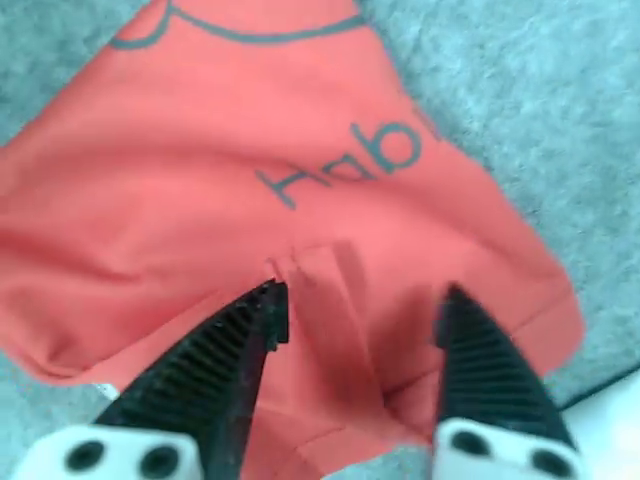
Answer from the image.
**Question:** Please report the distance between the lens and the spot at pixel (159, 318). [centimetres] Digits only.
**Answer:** 14.6

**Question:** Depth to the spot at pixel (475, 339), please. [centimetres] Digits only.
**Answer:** 10.8

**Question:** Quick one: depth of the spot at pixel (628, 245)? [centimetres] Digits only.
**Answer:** 15.9

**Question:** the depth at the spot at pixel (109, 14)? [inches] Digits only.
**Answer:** 5.2

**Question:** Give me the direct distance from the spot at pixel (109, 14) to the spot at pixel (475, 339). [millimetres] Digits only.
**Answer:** 133

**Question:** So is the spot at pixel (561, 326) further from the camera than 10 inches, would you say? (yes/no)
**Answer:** No.

